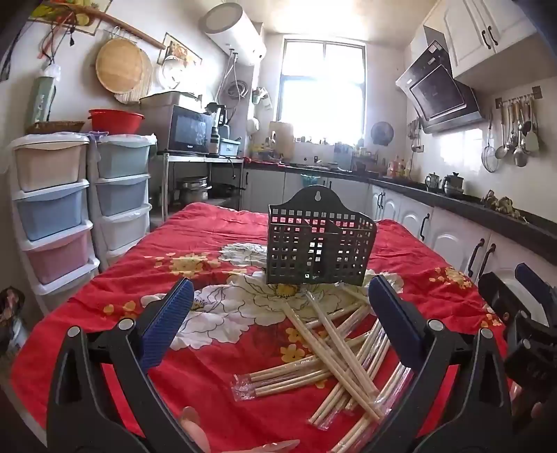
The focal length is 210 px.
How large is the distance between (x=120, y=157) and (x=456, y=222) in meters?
1.321

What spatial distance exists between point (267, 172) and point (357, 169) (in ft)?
3.460

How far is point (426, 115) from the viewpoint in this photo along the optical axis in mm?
1421

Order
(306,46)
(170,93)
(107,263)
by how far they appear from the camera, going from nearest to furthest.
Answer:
(107,263)
(170,93)
(306,46)

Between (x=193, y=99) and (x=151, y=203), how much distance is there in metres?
0.684

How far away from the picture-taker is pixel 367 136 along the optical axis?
228.3 cm

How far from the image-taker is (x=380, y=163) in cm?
226.9

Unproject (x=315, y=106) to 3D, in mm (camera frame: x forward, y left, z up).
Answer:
(2419, -476, 1473)

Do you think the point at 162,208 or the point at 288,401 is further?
the point at 162,208

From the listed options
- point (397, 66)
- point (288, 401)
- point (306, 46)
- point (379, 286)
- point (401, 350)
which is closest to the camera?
point (401, 350)

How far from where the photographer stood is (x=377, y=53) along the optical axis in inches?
78.73

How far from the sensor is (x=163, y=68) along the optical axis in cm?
108.5

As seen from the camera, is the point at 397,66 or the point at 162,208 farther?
the point at 397,66

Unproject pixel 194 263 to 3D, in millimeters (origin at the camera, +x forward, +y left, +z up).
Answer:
(365, 152, -75)

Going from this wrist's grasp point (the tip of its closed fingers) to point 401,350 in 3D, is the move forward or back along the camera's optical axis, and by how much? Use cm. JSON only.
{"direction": "back", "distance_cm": 6.5}

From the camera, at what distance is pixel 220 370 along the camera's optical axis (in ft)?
0.542

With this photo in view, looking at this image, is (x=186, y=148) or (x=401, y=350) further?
(x=186, y=148)

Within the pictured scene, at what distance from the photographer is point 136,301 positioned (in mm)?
225

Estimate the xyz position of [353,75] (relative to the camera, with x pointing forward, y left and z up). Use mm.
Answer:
(2228, -993, 1938)

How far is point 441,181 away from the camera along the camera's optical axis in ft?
4.156

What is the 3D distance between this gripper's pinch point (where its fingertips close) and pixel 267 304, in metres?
0.180

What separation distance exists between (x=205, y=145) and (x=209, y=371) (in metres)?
1.362

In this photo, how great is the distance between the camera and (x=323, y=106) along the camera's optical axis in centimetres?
240.4

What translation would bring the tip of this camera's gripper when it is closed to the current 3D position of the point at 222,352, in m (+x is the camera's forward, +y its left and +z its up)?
(0.058, 0.058, -0.101)

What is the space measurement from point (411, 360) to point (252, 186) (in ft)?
7.001

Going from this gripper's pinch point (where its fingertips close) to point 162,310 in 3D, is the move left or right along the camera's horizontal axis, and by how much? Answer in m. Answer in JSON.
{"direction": "left", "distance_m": 0.049}

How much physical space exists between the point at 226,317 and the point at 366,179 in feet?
6.456
